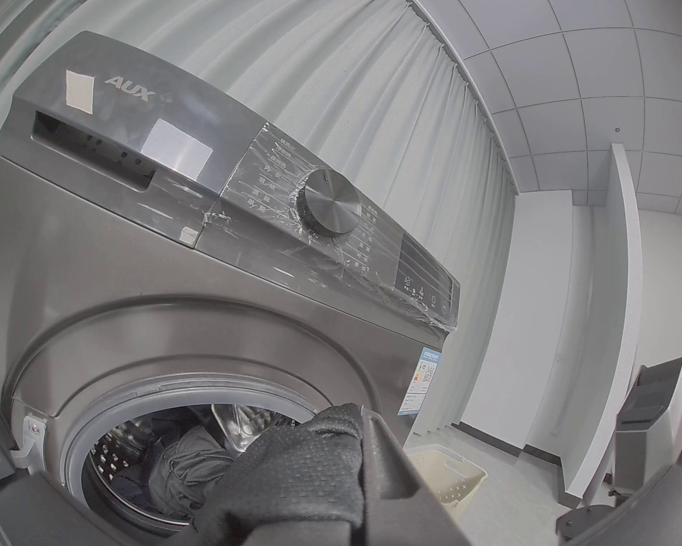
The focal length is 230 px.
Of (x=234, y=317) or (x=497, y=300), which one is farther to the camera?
(x=497, y=300)

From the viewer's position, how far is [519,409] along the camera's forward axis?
1.540 meters

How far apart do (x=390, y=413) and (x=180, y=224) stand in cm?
32.9

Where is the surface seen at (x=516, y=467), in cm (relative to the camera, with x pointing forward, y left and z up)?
(111.2, -139.3, -152.2)

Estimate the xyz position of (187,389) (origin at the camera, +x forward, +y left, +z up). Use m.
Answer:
(0.146, 0.123, -0.089)

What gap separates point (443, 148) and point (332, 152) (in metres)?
0.861

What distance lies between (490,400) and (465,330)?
910mm

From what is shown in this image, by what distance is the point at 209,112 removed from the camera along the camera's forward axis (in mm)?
140

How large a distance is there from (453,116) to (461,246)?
3.133 feet

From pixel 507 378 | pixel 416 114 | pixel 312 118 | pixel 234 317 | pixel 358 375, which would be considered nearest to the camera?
pixel 234 317

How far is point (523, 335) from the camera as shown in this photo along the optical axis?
1.792 metres

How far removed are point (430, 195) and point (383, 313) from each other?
117.4 centimetres

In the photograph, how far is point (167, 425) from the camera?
0.350 meters

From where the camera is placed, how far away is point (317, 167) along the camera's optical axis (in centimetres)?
20.0

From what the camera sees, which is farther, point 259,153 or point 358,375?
point 358,375

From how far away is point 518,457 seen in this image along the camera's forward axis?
1303 mm

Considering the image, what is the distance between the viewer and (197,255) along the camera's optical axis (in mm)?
146

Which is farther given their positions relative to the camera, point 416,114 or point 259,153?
point 416,114

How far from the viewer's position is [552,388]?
1455 millimetres

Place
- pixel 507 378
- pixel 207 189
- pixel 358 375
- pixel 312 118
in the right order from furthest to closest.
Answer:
pixel 507 378 > pixel 312 118 > pixel 358 375 > pixel 207 189

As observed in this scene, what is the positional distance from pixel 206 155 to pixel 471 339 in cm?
212.3

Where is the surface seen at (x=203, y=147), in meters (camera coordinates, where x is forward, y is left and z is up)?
(0.137, 0.097, 0.089)

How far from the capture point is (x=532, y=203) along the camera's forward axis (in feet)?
7.127
